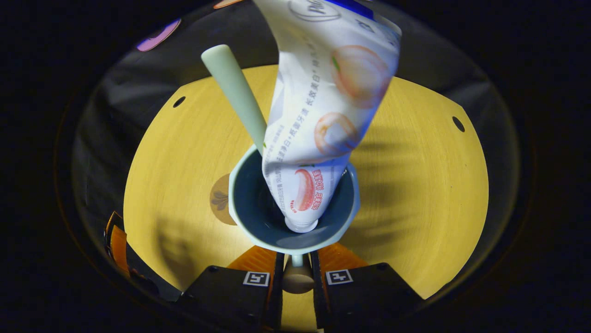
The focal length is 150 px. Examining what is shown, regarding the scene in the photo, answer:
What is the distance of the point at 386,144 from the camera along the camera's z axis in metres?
0.195

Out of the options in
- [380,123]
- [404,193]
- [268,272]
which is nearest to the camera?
[268,272]

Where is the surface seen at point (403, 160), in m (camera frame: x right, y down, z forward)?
(0.164, -0.017, 0.182)

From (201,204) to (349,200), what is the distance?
0.217 metres

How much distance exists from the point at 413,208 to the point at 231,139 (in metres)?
0.313

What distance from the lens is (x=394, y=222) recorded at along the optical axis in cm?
15.6

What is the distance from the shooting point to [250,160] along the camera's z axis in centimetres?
9.5

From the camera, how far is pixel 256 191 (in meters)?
0.113

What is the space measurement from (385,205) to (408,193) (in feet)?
0.146

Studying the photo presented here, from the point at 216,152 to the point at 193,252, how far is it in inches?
8.11

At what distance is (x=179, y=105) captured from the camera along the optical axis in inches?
12.06

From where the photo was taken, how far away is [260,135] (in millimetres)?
71

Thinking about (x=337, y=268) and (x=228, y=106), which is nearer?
(x=337, y=268)

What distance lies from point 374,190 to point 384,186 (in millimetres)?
17

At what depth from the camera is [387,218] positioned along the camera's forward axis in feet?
0.525

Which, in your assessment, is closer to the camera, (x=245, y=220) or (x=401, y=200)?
(x=245, y=220)

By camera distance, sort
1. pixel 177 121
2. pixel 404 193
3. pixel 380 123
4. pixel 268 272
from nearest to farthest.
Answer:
pixel 268 272
pixel 404 193
pixel 380 123
pixel 177 121

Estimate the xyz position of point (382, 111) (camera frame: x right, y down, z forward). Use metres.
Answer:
(0.158, -0.121, 0.216)

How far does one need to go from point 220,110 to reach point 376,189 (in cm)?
33.0

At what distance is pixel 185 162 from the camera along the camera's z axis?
228 mm

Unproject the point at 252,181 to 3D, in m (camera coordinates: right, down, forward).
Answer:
(-0.031, 0.009, 0.105)

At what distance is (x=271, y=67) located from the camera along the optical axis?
302mm

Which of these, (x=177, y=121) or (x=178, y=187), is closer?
(x=178, y=187)
